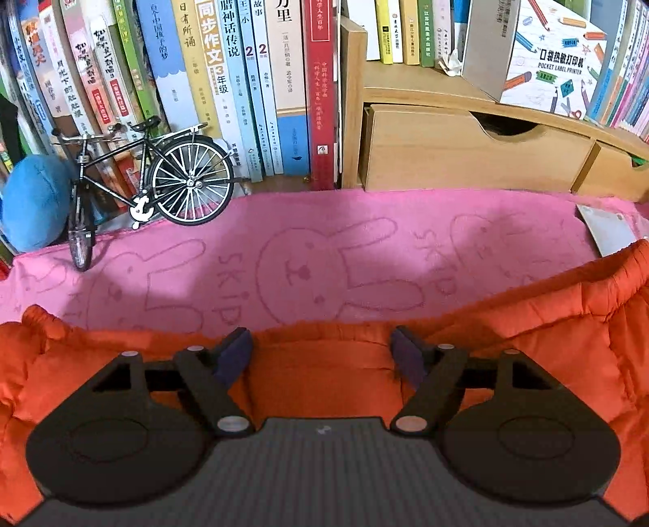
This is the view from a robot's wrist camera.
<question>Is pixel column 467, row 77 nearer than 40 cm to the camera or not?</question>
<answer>Yes.</answer>
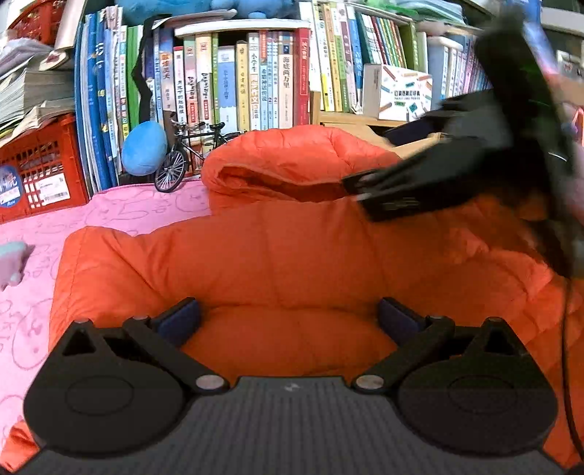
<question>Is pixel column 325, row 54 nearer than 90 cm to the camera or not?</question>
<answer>Yes.</answer>
